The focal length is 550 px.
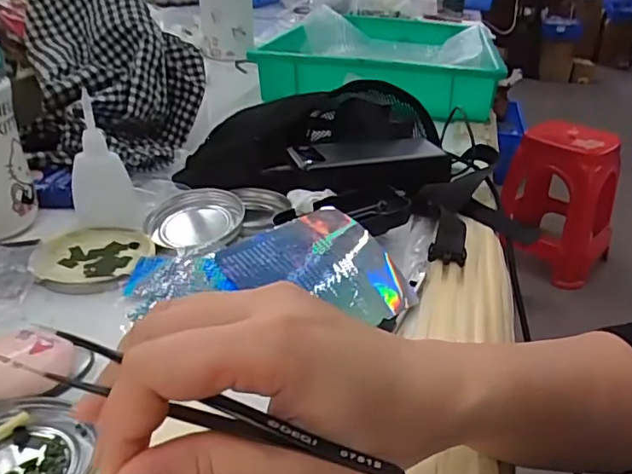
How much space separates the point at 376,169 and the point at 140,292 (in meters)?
0.24

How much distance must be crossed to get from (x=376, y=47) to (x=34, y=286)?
1.01 meters

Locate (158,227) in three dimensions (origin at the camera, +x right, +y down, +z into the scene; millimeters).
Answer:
(-129, -8, 482)

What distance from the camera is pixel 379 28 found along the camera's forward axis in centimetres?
118.2

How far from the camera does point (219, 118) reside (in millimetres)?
965

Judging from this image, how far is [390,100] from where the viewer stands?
618 millimetres

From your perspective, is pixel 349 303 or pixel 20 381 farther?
pixel 349 303

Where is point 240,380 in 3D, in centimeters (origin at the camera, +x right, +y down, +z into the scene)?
(-2.3, 4.4, 17.3)

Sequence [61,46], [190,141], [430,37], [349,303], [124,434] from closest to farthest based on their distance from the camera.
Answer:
1. [124,434]
2. [349,303]
3. [61,46]
4. [190,141]
5. [430,37]

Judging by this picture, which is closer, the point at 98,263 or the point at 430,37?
the point at 98,263

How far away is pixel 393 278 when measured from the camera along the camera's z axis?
0.39 m

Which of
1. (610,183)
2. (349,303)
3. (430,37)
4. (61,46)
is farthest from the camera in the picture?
(610,183)

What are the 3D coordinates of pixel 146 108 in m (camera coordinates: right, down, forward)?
(-0.166, -0.127, 0.579)

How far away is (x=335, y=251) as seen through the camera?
40.4 centimetres

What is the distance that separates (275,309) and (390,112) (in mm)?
469

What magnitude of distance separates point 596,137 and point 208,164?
163.8 centimetres

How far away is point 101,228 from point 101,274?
0.06 m

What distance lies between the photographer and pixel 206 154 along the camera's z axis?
1.852 feet

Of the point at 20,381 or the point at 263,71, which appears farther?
the point at 263,71

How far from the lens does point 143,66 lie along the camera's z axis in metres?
0.57

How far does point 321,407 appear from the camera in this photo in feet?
0.58

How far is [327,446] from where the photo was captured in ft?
0.58

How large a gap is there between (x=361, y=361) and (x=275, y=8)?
201.1 cm
